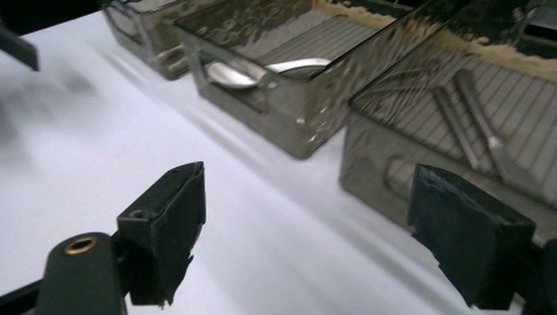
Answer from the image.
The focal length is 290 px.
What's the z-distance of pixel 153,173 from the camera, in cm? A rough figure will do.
23
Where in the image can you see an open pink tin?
not in frame
